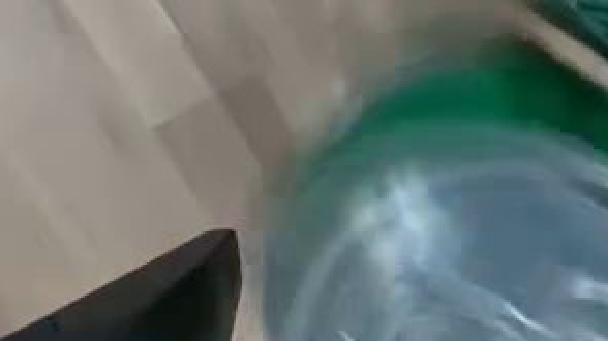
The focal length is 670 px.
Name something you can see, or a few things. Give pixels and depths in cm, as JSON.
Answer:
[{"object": "green aluminium soda can", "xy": [503, 311], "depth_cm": 8.1}]

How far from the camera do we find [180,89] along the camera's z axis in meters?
0.205

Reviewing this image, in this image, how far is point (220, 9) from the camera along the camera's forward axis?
7.70 inches

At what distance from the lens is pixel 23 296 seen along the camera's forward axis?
0.774ft

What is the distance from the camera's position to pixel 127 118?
211 millimetres

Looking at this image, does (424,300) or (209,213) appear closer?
(424,300)

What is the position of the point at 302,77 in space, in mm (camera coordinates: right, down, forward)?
(0, -27, 199)

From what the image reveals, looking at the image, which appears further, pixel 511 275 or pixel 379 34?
pixel 379 34

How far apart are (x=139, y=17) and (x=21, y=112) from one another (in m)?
0.048

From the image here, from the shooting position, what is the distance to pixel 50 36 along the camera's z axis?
20.5 centimetres

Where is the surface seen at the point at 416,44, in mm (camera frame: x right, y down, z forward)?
(33, -36, 190)

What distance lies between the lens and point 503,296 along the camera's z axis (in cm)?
8.1

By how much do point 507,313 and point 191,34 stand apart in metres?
0.143

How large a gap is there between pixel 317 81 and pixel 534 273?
12.7 centimetres

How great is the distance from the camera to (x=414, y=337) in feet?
0.279

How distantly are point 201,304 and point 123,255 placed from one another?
13.9 centimetres

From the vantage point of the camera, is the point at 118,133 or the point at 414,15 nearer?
the point at 414,15

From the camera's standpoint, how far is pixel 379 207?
82 mm
